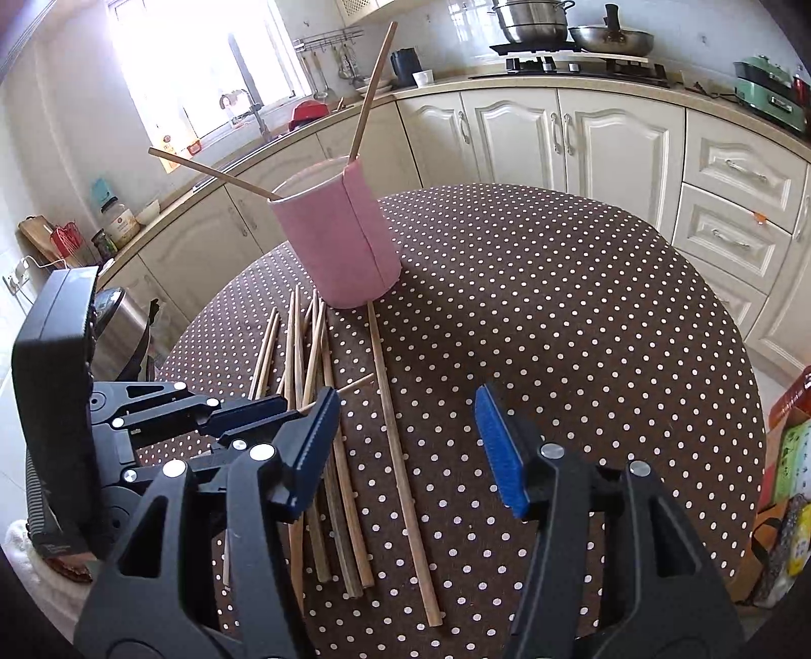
The true width of the pink cup at (333, 223) is 75mm.
Relative to the camera, the pink cup at (333, 223) sits at a depth of 214mm.
The Euclidean distance from the chopstick at (401, 474) to the pink cup at (333, 223) measures 170mm.
